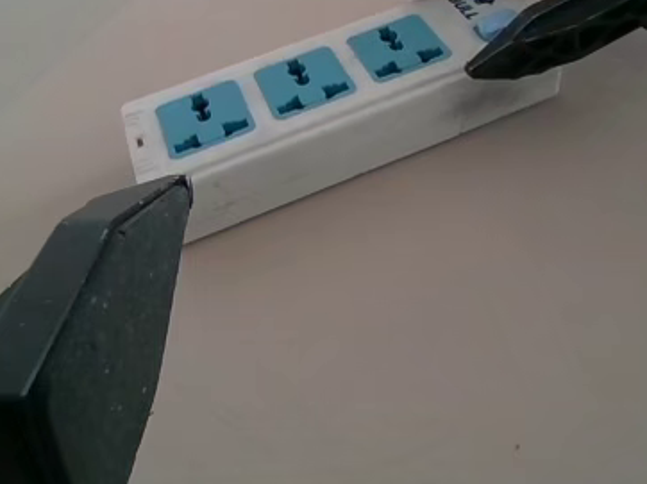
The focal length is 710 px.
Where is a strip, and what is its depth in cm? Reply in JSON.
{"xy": [336, 102], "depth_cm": 25.9}
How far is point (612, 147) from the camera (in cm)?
27.2
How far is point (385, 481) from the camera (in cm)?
19.6
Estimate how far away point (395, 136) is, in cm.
27.1
